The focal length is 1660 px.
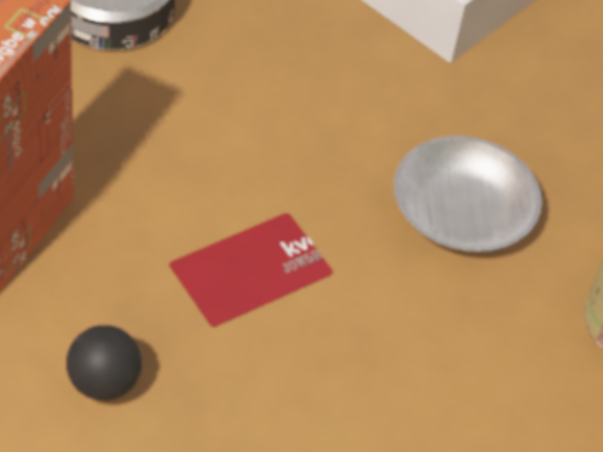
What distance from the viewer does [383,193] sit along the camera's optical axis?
3.436 feet

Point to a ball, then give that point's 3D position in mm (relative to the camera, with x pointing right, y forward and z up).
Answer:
(104, 362), at (-107, 901, -75)

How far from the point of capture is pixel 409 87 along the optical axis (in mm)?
1107

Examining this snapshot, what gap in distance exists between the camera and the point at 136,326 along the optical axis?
96.5 centimetres

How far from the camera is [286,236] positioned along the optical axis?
3.336 ft

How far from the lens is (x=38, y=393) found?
930 millimetres

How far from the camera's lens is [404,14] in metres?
1.130

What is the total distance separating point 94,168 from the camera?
1.036 metres
